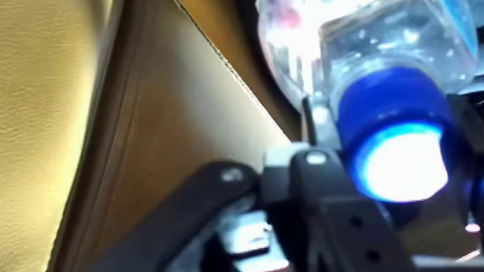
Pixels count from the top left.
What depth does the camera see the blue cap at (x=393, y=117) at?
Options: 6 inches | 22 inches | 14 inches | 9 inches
6 inches

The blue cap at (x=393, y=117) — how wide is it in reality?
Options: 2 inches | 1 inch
1 inch

